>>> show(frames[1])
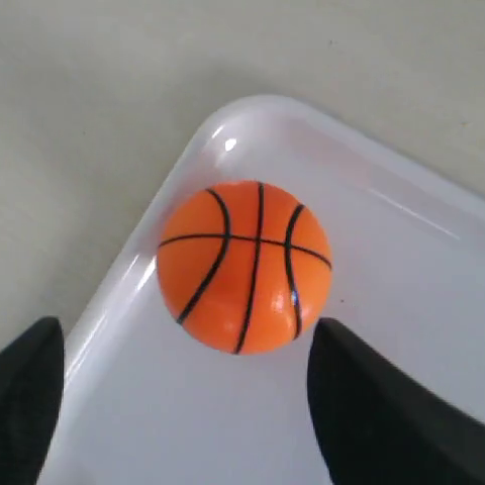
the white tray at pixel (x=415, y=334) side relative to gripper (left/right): right
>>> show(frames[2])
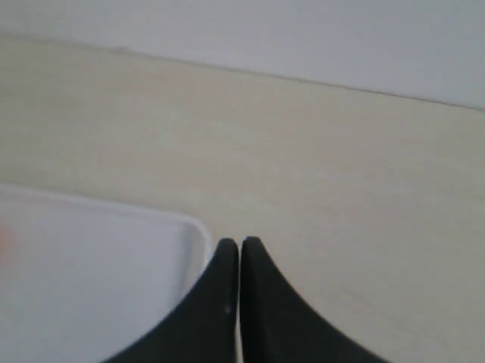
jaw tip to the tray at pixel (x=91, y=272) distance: 26.2 cm
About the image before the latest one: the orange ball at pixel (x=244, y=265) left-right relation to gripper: right
